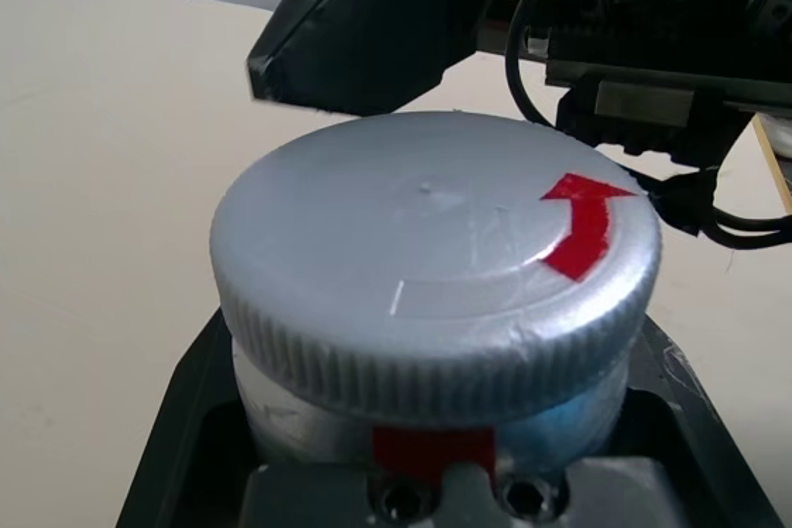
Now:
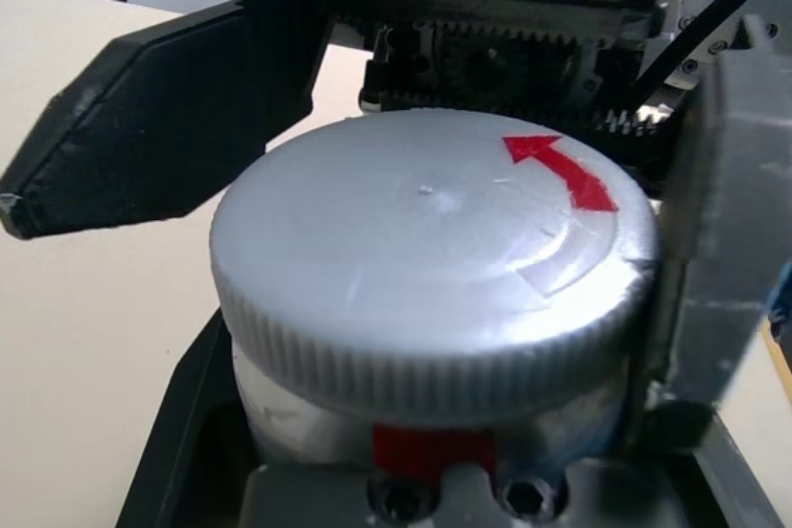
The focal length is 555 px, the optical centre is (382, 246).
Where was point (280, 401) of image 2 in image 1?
on the gripper
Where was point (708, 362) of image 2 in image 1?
on the gripper
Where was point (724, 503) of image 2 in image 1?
on the gripper
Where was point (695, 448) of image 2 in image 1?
on the gripper
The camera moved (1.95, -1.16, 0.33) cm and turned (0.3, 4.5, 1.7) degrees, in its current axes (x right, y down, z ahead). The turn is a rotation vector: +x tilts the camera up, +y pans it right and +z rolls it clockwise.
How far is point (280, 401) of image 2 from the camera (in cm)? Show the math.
In image 1: it moves with the camera, so can't triangulate
Estimated depth ≈ 7.1 cm
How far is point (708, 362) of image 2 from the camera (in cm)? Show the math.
In image 1: it moves with the camera, so can't triangulate
Estimated depth ≈ 6.2 cm
